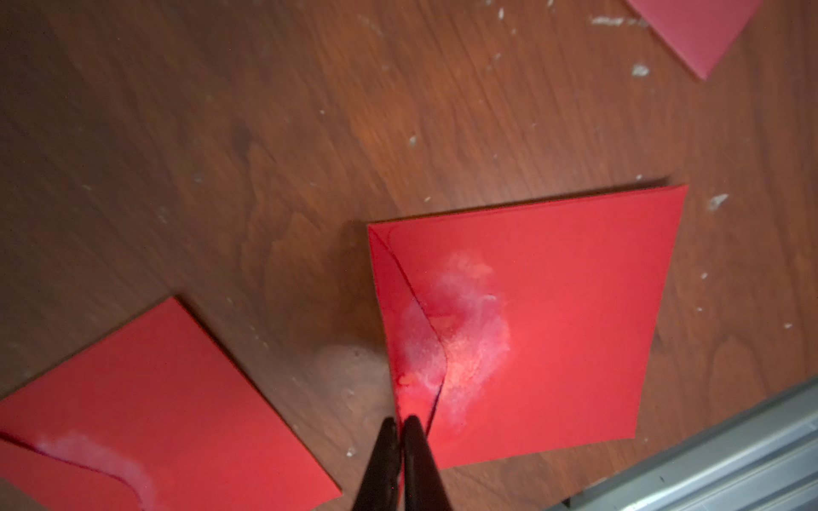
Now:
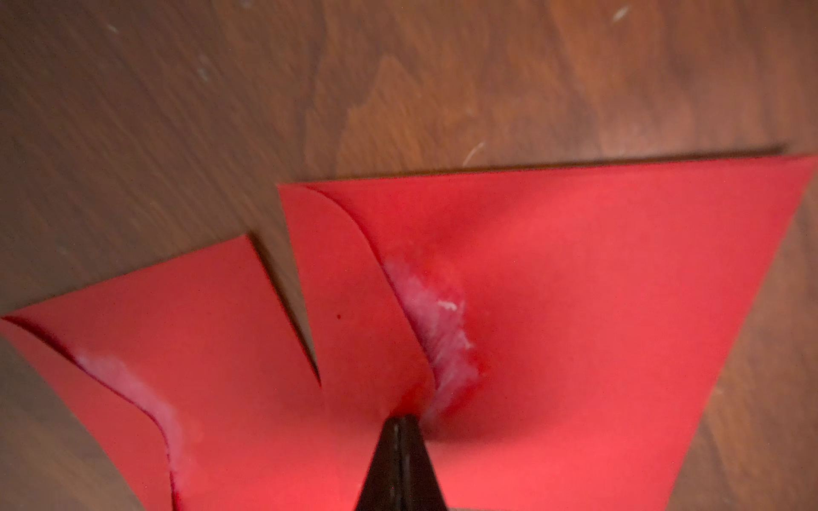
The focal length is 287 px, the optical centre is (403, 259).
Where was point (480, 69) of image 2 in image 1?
[355, 222]
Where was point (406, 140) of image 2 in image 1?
[312, 260]
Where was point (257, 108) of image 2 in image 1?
[204, 240]
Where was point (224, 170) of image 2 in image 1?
[177, 280]
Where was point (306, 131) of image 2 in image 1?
[242, 255]
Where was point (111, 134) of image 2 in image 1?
[77, 256]
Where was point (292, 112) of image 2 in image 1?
[231, 243]
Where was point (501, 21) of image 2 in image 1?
[364, 198]
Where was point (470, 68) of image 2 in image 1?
[349, 221]
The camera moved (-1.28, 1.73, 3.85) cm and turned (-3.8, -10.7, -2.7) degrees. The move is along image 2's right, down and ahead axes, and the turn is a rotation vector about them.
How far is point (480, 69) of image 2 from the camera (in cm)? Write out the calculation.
Same point in image 1: (355, 222)
Lens distortion: small, but non-square pixels can throw off triangulation
Depth ≈ 5.7 cm
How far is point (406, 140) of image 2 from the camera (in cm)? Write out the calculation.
Same point in image 1: (312, 260)
Lens distortion: small
Without the rotation = (312, 260) rotated by (3.8, 10.7, 2.7) degrees = (369, 238)
Disparity in y = 238 - 140 = 98 px
Pixels from centre = 238 - 259 = -21 px
Depth = (focal length · move down - pixels from centre · move ahead) / disparity = (287 · 1.73 - (-21) · 3.85) / 98 = (496.51 - (-80.85)) / 98 = 577.36 / 98 = 5.9 cm
